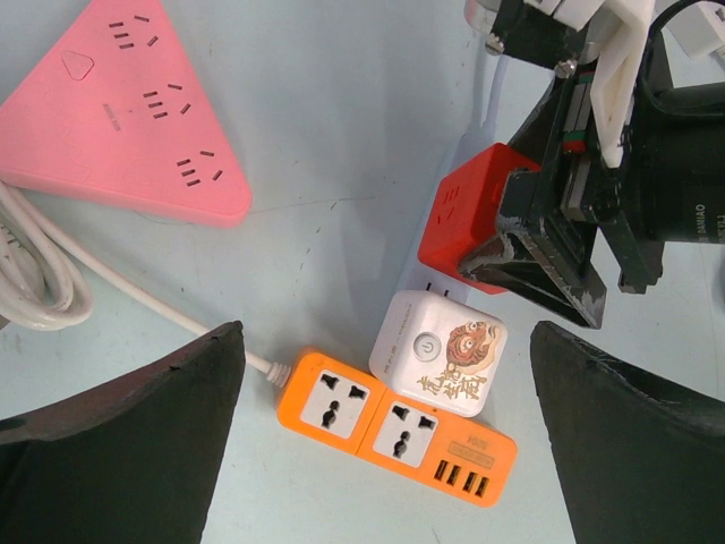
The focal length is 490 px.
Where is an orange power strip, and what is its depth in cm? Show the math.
Position in the image: (340, 408)
Opposite edges: (287, 383), (506, 477)
Apparent size = √((506 − 287)² + (477 − 383)²) = 238 px
Physical size ≈ 15.7 cm
Depth = focal length × physical size ÷ apparent size = 490 × 15.7 ÷ 238 = 32.3 cm
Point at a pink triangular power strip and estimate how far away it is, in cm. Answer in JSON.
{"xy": [103, 133], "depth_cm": 26.2}
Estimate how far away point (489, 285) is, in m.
0.28
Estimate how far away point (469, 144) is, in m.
0.35
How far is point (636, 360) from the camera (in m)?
0.39
